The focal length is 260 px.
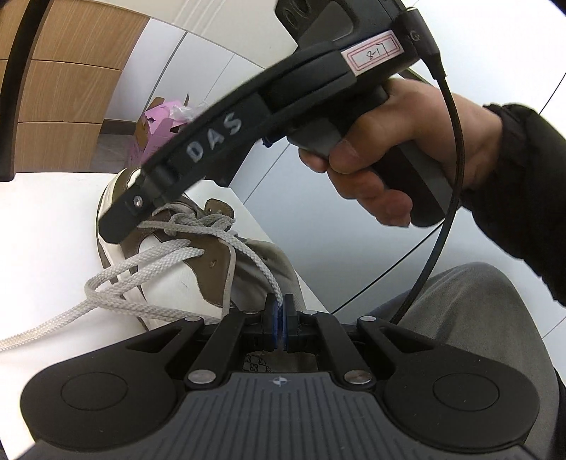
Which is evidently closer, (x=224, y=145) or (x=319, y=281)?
(x=224, y=145)

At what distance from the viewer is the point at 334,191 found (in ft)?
1.79

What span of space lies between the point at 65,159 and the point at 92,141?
0.281ft

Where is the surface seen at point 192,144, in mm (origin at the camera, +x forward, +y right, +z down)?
(79, -28, -30)

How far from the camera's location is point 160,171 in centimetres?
8.4

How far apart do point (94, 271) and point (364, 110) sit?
220 millimetres

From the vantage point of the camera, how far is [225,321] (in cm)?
9.7

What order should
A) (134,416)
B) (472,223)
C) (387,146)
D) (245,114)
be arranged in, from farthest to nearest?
(472,223) → (387,146) → (245,114) → (134,416)

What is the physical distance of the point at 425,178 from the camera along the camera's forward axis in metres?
0.13

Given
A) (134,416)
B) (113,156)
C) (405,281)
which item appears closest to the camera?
(134,416)

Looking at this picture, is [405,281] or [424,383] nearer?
[424,383]

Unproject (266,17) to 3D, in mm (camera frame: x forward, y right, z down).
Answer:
(225, -15, -250)

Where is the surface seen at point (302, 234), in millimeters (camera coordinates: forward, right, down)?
(605, 53, -6)

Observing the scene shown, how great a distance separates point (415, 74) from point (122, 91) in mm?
1041

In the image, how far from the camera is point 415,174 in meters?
0.13

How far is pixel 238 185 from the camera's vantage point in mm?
693

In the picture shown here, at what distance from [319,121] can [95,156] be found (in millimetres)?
1017

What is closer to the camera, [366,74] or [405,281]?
[366,74]

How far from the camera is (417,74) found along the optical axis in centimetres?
40.2

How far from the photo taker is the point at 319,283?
0.59 metres

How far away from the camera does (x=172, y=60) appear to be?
82.5 cm

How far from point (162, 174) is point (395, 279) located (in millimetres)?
502

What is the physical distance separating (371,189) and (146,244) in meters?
0.14
